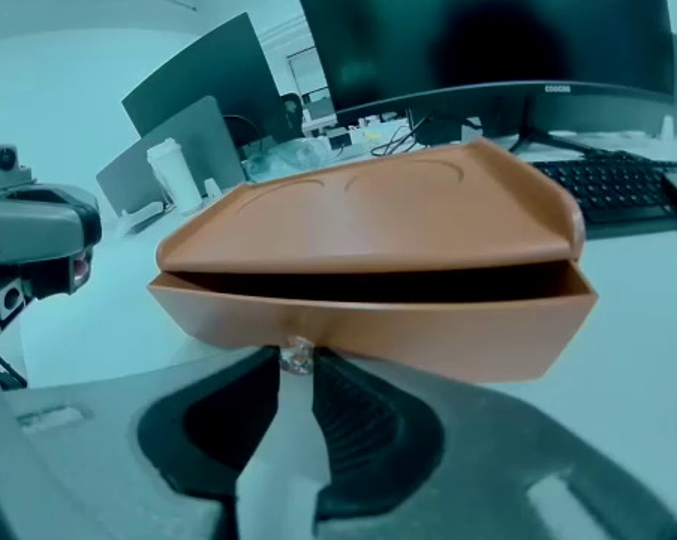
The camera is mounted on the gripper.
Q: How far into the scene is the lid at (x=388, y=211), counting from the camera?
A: Its depth is about 12.5 centimeters.
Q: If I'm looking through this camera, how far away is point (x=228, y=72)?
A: That's 45.4 centimeters.
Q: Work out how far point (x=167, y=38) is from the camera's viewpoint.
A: Estimated at 131.3 centimeters.
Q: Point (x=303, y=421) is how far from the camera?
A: I'd say 12.6 centimeters.
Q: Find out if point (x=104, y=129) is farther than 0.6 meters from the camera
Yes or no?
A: Yes
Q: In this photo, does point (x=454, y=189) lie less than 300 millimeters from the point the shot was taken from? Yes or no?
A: Yes
